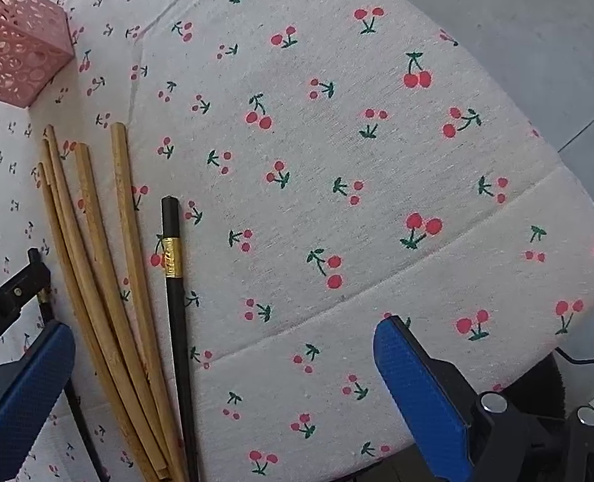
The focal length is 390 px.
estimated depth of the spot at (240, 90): 18 centimetres
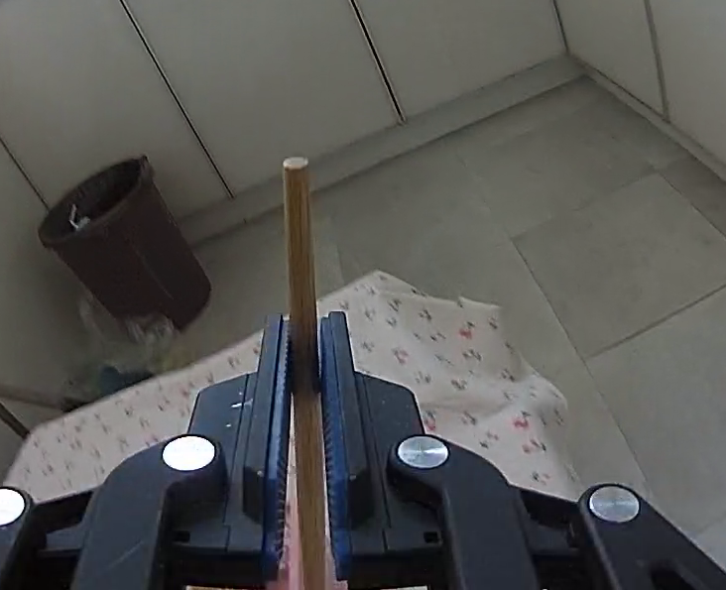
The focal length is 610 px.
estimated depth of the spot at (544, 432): 46 centimetres
